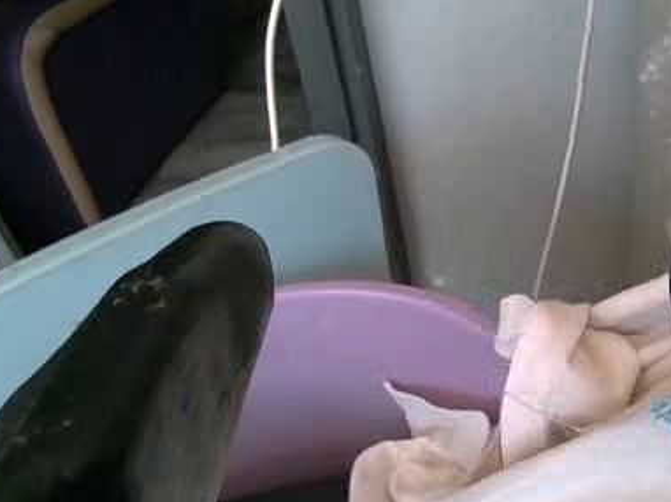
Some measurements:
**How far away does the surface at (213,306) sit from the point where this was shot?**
The camera is 8.1 centimetres from the surface at (213,306).

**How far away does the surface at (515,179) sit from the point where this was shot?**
The camera is 96.3 centimetres from the surface at (515,179).

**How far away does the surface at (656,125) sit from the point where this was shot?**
The camera is 33.7 centimetres from the surface at (656,125).

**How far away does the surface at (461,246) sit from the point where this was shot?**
The camera is 104.4 centimetres from the surface at (461,246).

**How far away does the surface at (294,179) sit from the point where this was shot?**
The camera is 54.2 centimetres from the surface at (294,179).

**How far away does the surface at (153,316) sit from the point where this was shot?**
The camera is 7.3 centimetres from the surface at (153,316).

